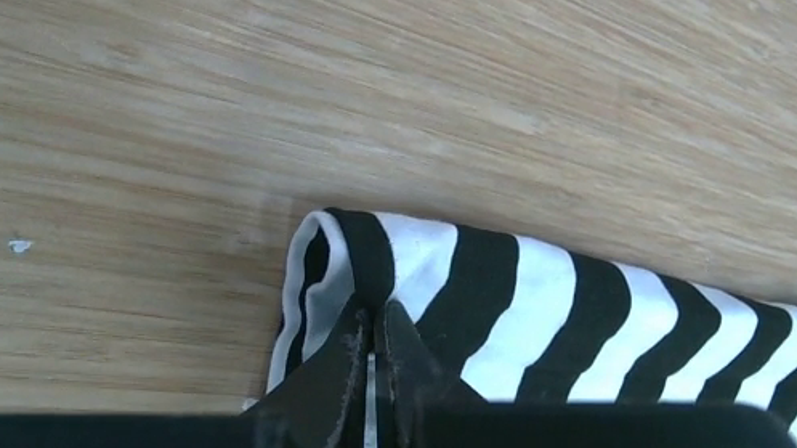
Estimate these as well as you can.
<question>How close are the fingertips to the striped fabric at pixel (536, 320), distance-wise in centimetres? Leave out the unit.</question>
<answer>4.7</answer>
